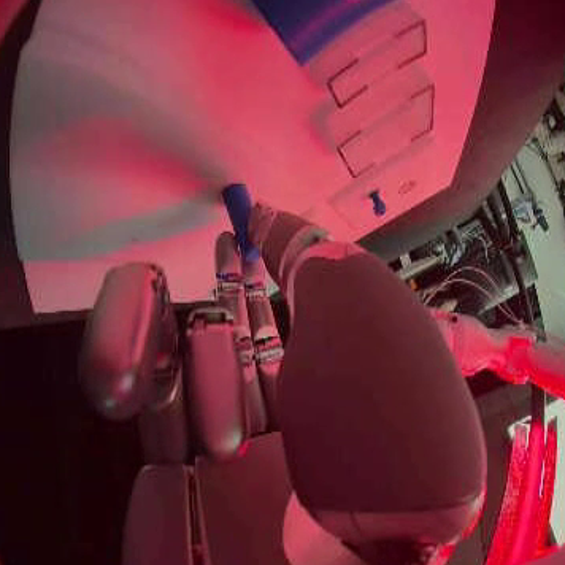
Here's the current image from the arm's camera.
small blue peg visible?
yep
